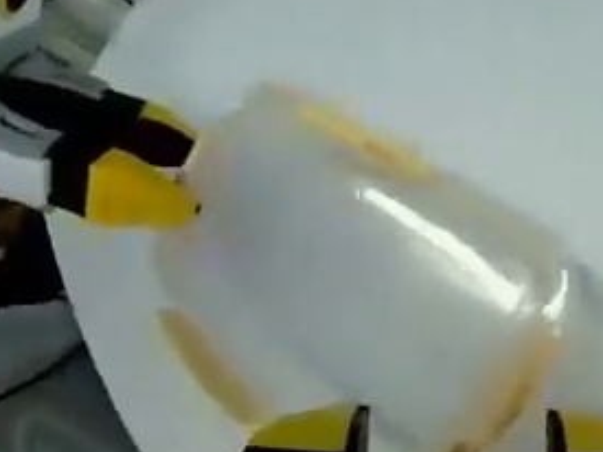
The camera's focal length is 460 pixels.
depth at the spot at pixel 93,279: 41.7 centimeters
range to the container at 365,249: 23.3 centimeters
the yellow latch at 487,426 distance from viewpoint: 17.2 centimeters
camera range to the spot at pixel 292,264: 26.1 centimeters
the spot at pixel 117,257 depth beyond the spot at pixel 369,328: 17.4 centimeters
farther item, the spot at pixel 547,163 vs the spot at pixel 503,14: The spot at pixel 503,14
